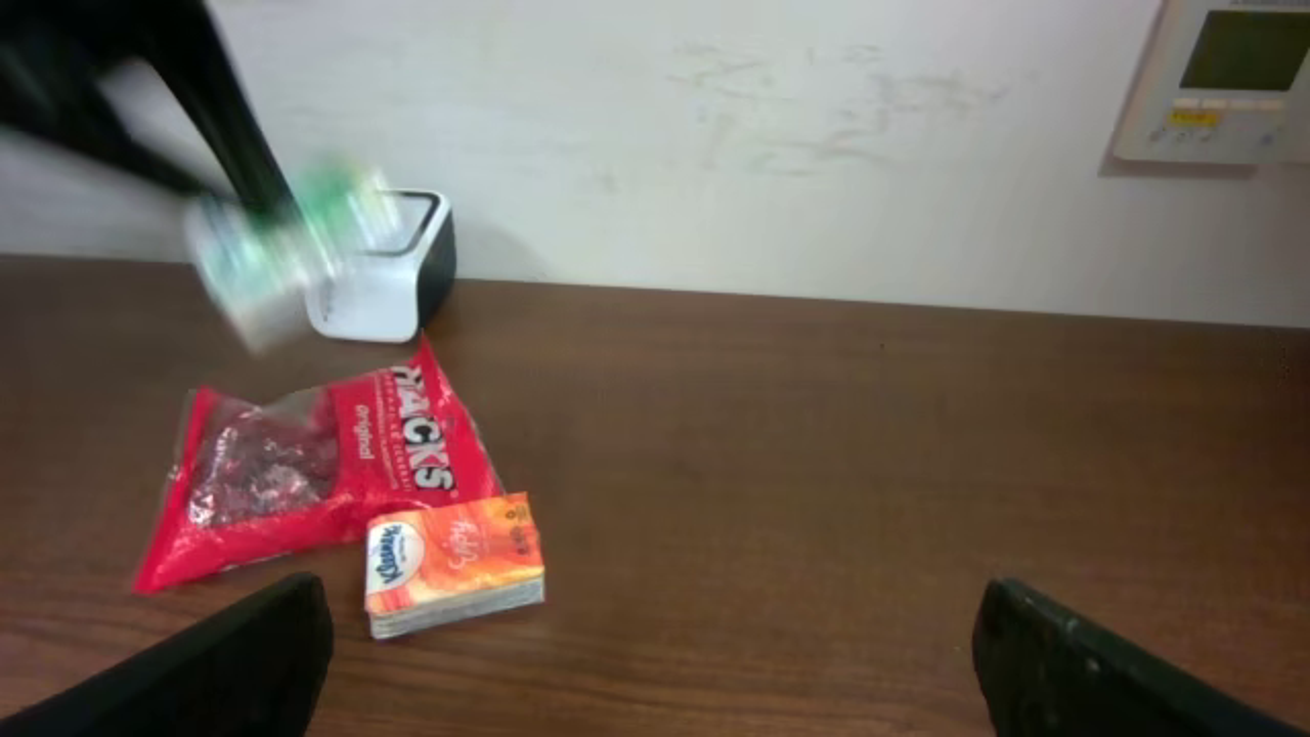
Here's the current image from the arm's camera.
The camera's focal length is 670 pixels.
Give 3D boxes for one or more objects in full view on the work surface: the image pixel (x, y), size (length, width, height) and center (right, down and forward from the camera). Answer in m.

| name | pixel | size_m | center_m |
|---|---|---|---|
| orange tissue pack | [479, 557] | [0.072, 0.044, 0.034] | [-0.090, 0.093, 0.301] |

